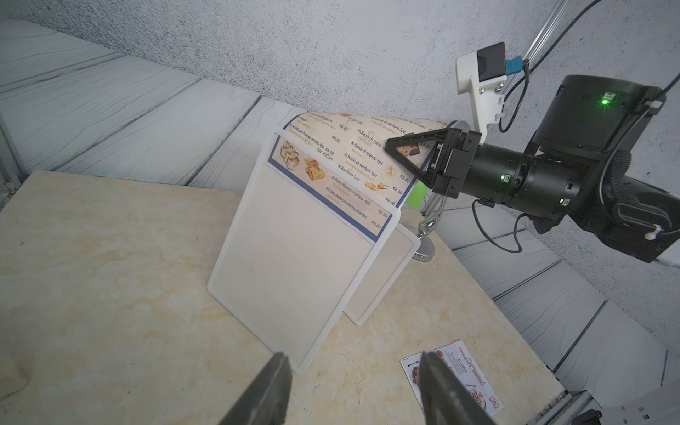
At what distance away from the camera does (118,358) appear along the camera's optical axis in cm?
30.6

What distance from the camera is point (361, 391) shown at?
0.407 m

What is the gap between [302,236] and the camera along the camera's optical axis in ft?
1.106

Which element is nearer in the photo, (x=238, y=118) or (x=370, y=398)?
(x=370, y=398)

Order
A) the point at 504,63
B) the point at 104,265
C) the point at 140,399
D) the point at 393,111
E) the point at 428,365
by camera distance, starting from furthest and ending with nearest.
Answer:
the point at 393,111
the point at 104,265
the point at 140,399
the point at 504,63
the point at 428,365

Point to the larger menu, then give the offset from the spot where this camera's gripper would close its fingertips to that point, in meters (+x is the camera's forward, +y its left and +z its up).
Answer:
(349,162), offset (0.214, -0.002, 0.127)

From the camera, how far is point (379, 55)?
610 millimetres

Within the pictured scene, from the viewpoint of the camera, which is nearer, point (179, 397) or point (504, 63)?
point (504, 63)

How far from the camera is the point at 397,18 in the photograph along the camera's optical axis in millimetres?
573

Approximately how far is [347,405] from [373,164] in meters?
0.356

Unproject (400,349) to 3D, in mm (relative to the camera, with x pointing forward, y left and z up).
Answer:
(500, -110, -245)

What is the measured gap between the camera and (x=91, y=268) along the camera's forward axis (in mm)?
364

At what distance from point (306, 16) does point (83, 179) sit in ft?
1.789

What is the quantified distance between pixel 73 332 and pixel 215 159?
0.400 m

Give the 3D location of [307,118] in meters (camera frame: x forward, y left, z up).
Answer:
(0.321, 0.055, 0.135)

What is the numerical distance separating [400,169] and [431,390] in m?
0.251

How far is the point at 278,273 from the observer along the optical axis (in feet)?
1.182

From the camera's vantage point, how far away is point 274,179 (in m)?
0.334
